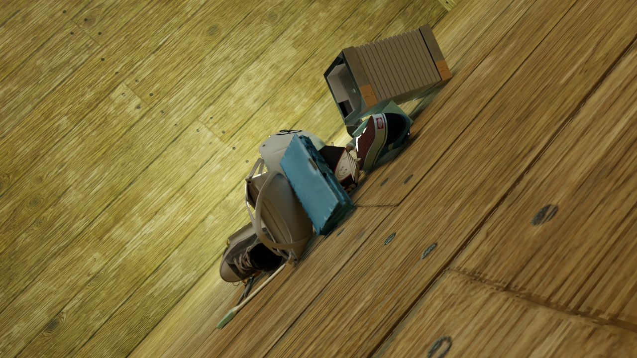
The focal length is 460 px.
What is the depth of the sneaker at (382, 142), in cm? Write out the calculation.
Opposite edges: (356, 156), (408, 117)
True size across the view ≈ 14.2 cm
Apparent size = √((408 - 356)² + (156 - 117)²) = 65 px
Distance from the camera = focal length · true size / apparent size = 460 · 14.2 / 65 = 100.5 cm
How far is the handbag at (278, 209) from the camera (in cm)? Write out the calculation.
Opposite edges: (251, 169), (300, 257)
True size across the view ≈ 20.2 cm
Apparent size = √((300 - 251)² + (257 - 169)²) = 101 px
Distance from the camera = focal length · true size / apparent size = 460 · 20.2 / 101 = 92.0 cm
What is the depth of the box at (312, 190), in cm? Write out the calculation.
Opposite edges: (292, 137), (338, 222)
True size across the view ≈ 19.6 cm
Apparent size = √((338 - 292)² + (222 - 137)²) = 97 px
Distance from the camera = focal length · true size / apparent size = 460 · 19.6 / 97 = 92.9 cm
